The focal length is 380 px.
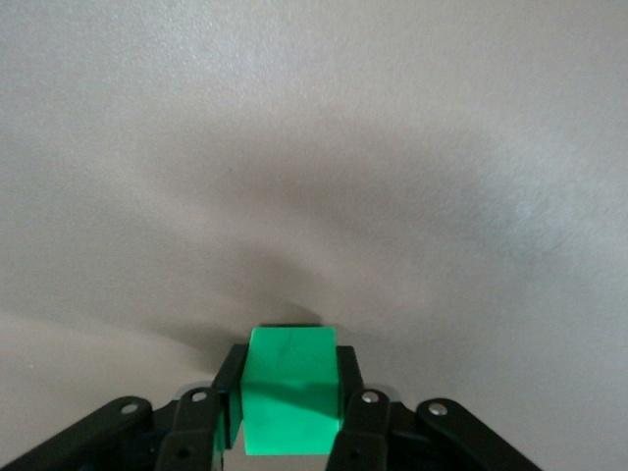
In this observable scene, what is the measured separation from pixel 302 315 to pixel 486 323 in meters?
0.08

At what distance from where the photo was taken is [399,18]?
5.04 inches

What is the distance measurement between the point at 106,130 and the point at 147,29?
0.04 m

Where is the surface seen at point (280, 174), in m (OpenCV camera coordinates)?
(-0.014, -0.025, 0.144)

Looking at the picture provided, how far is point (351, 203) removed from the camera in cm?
14.8

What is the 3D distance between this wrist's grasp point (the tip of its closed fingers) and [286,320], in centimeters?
2.7

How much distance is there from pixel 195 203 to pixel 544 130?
0.13 meters

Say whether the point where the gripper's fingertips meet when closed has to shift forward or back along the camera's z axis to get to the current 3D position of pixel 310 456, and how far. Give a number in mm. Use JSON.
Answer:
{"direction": "forward", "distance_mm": 25}

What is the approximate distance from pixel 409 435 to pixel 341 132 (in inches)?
4.00

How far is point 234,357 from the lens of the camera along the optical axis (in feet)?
0.48

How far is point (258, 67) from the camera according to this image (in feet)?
0.43

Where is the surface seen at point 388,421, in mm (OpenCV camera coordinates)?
(20, 51, 106)

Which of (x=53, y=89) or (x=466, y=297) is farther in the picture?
(x=466, y=297)

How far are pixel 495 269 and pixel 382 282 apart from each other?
47 mm

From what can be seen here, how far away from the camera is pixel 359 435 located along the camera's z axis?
0.09 metres

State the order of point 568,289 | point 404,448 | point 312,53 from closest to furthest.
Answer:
point 404,448 → point 312,53 → point 568,289

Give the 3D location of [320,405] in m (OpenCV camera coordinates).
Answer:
(0.001, 0.059, 0.135)

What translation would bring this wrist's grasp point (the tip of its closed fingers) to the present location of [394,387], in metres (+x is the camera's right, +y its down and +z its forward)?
(0.046, 0.006, 0.011)

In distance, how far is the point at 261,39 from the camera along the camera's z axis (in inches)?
5.12

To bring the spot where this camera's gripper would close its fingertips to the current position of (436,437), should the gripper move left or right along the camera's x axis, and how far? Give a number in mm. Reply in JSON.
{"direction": "right", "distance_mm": 42}

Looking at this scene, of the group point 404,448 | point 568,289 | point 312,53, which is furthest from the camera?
point 568,289

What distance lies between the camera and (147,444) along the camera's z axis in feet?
0.34

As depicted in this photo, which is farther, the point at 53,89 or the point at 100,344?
the point at 100,344

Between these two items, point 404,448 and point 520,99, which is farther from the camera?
point 520,99

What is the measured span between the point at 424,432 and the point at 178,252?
11.0cm

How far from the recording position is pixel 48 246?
15.2 centimetres

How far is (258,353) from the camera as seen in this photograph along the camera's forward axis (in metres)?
0.14
